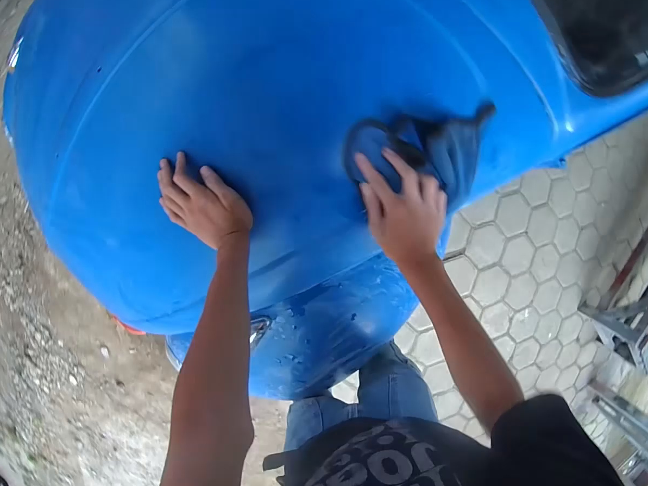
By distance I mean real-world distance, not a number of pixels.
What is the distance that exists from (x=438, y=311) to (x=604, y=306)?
1935mm

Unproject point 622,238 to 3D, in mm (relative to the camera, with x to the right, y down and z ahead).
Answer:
(1854, -63, 1468)

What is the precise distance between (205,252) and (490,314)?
4.642 feet

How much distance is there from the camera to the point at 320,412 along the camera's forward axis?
0.637m

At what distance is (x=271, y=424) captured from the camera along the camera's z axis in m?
1.455

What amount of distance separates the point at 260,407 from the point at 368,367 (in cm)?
95.0

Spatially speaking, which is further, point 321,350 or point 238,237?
point 321,350

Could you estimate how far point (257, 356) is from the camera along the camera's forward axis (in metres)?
0.667

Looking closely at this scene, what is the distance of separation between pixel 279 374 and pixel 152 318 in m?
0.302

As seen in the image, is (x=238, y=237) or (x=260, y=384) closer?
(x=238, y=237)

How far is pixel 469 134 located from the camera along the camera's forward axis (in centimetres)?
41.6

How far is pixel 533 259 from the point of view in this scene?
4.713 feet

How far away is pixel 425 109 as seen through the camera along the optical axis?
0.405 metres

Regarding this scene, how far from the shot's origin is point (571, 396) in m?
1.655

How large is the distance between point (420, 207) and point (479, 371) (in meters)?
0.223

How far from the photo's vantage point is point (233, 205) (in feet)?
1.352

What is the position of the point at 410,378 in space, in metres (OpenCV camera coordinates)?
(0.193, 0.308, 0.697)

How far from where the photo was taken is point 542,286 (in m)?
1.461

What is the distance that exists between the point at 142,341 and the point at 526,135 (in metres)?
1.716

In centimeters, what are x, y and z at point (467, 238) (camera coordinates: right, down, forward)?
(62.1, -2.5, 136.2)

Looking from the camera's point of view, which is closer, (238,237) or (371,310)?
(238,237)
